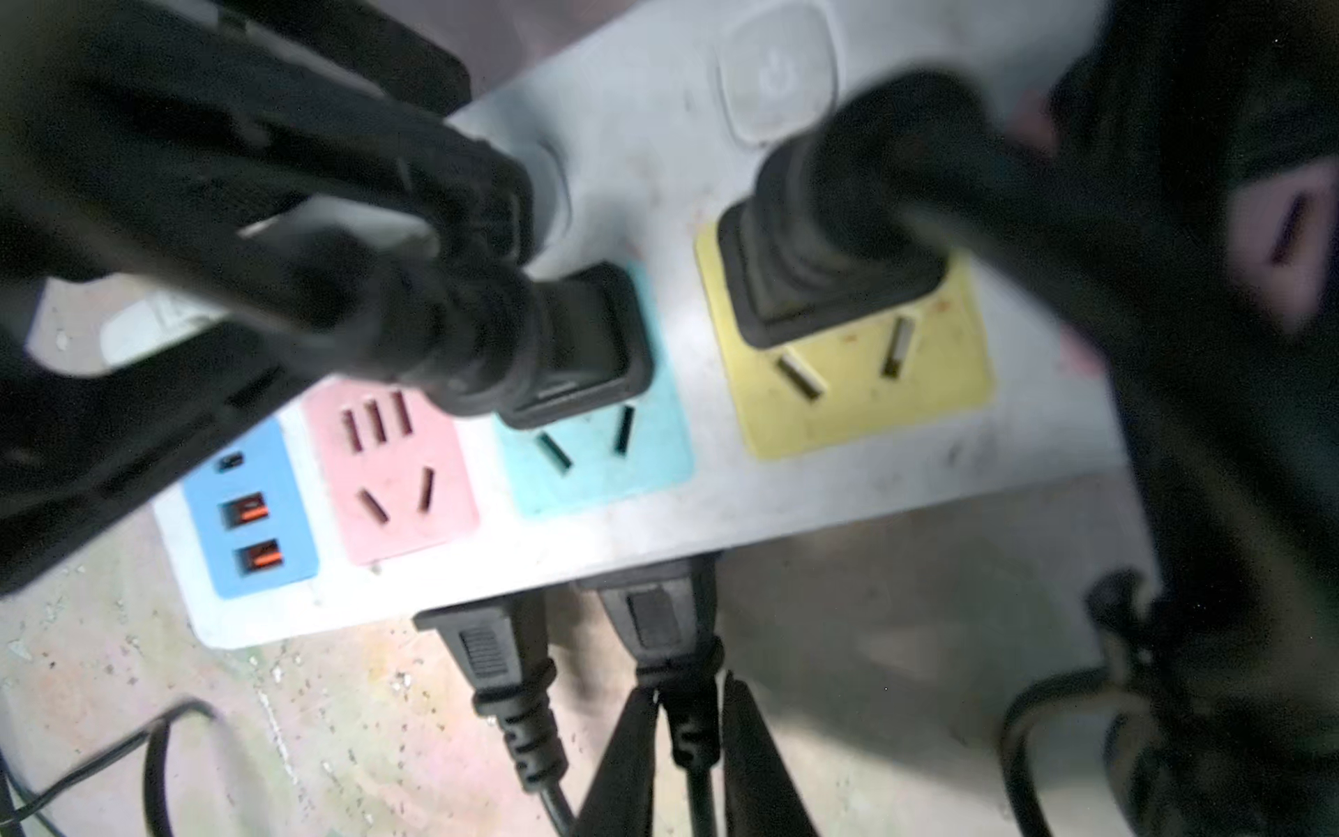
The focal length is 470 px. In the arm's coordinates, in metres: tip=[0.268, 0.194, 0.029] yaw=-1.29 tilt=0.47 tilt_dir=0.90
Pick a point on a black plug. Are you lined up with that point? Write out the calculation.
Black plug: at (579, 340)
Going straight down, the gripper lands at: (676, 699)
Offset right in the image ≈ -0.007 m
Offset up in the image ≈ 0.065 m
Image right, in the arm's axes = (cos(yaw), sin(yaw)) = (cos(-1.29), sin(-1.29)) = (0.277, -0.961)
Image up, in the arm's axes = (-sin(yaw), cos(yaw)) = (0.961, 0.277)
Move = offset right * image right + offset up * image up = -0.007 * (0.277, -0.961) + 0.065 * (0.961, 0.277) = (0.061, 0.025) m
Target = tip + move = (0.268, 0.194) + (0.061, 0.025) = (0.329, 0.219) m
Length of the move = sqrt(0.061^2 + 0.025^2) = 0.066 m
Lined up (within 0.02 m)? 0.066 >= 0.02, so no
